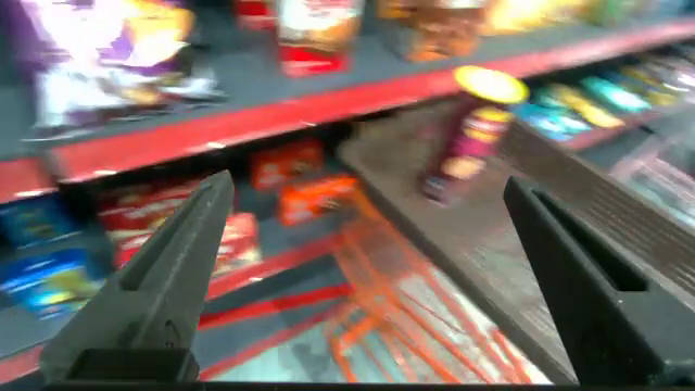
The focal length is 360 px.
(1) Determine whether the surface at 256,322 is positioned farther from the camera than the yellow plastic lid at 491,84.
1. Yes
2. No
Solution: 1
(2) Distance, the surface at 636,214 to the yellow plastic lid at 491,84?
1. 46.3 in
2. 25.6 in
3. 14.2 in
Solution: 3
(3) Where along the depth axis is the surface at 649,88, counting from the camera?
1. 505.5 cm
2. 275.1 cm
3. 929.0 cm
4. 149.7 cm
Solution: 4
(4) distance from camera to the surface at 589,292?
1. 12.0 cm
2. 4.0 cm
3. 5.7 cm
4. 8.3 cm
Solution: 4
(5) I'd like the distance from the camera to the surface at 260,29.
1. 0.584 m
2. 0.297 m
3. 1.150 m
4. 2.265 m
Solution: 1
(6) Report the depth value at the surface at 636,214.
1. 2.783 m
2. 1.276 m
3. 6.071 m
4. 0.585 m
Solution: 4
